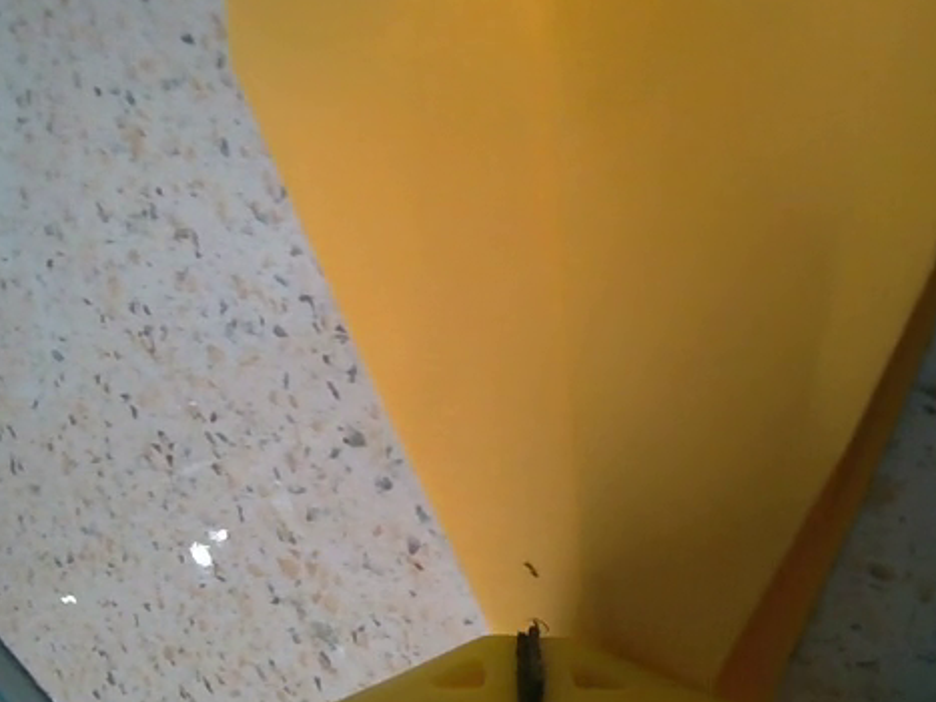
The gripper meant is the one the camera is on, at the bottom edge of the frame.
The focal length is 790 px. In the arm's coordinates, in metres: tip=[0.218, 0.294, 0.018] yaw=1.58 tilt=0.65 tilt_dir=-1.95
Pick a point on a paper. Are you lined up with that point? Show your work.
Paper: at (678, 257)
Spot straight below the gripper: (563, 651)
Gap right in the picture ≈ 0.014 m
Gap up in the picture ≈ 0.050 m
Picture right, in the arm's axes = (cos(yaw), sin(yaw)) = (cos(1.58), sin(1.58)) = (-0.009, 1.000)
Picture up, in the arm's axes = (-sin(yaw), cos(yaw)) = (-1.000, -0.009)
Move = gap right × picture right + gap up × picture up = 0.014 × (-0.009, 1.000) + 0.050 × (-1.000, -0.009) = (-0.050, 0.014) m
New position = tip + move = (0.218, 0.294) + (-0.050, 0.014) = (0.168, 0.308) m
Length of the move = √((-0.050)² + 0.014²) = 0.052 m
Lined up (within 0.02 m)? 0.052 ≥ 0.02, so no
